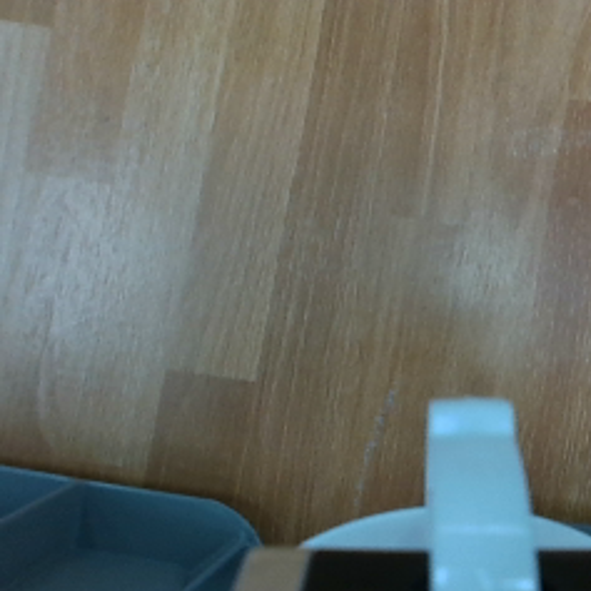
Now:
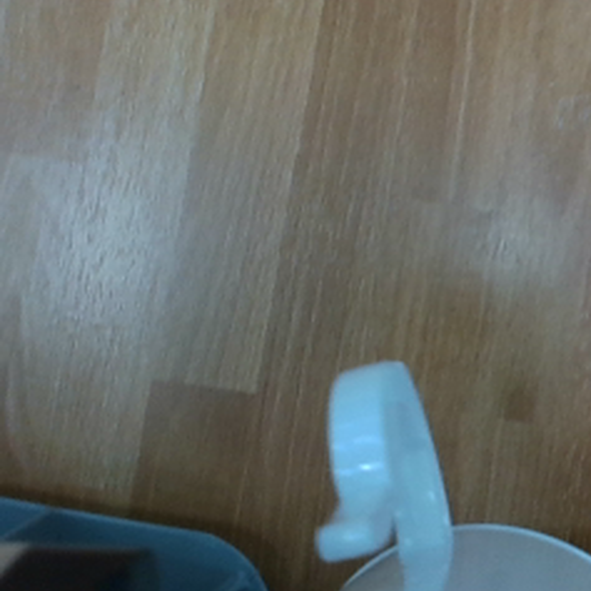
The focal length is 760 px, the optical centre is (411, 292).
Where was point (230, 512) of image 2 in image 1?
[234, 482]
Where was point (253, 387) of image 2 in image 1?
[253, 376]
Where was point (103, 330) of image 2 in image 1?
[125, 327]
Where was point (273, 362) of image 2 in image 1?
[271, 354]
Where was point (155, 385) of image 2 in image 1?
[170, 373]
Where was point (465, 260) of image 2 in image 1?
[434, 267]
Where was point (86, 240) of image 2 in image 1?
[111, 249]
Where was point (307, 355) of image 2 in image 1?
[301, 347]
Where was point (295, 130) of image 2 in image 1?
[291, 157]
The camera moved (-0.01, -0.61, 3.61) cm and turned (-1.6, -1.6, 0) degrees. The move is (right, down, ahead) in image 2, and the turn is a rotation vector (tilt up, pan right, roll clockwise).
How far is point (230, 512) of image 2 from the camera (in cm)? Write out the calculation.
In image 1: (234, 482)
Lens distortion: small
Without the rotation = (234, 482) rotated by (1.6, 1.6, 0) degrees = (257, 459)
Disparity in y = 459 - 512 = -53 px
Pixels from centre = 459 - 292 = 167 px
Depth = (focal length × move down - pixels from centre × move ahead) / disparity = (760 × (-0.61) - 167 × 3.61) / (-53) = (-463.6 - 602.87) / (-53) = -1066.47 / (-53) = 20.1 cm
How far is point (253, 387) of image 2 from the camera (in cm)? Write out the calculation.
In image 1: (253, 376)
Lens distortion: small
Without the rotation = (253, 376) rotated by (1.6, 1.6, 0) degrees = (275, 354)
Disparity in y = 354 - 387 = -33 px
Pixels from centre = 354 - 292 = 62 px
Depth = (focal length × move down - pixels from centre × move ahead) / disparity = (760 × (-0.61) - 62 × 3.61) / (-33) = (-463.6 - 223.82) / (-33) = -687.42 / (-33) = 20.8 cm
